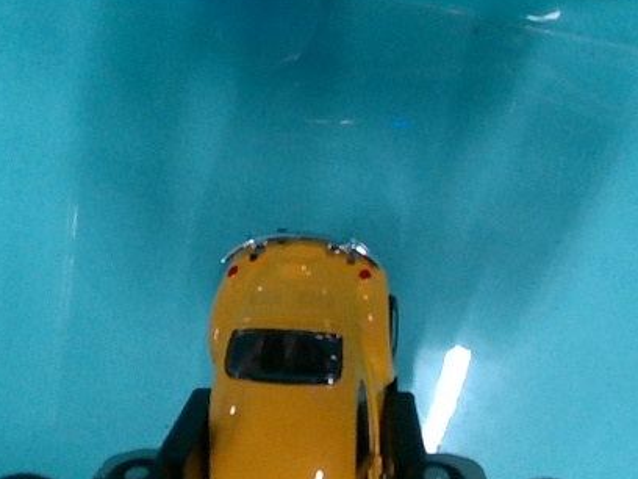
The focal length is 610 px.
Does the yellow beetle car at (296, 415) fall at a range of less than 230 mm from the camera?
yep
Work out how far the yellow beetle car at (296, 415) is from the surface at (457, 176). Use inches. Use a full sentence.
Taking depth into account, the yellow beetle car at (296, 415) and the surface at (457, 176) are 2.9 in apart.
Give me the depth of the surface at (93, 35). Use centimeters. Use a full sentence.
From the lens, the surface at (93, 35) is about 16.7 cm away.
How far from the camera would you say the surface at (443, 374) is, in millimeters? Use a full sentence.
Along the camera's viewing axis, the surface at (443, 374) is 174 mm out.
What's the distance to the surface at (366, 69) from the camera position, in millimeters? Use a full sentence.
The estimated depth of the surface at (366, 69) from the camera is 157 mm.
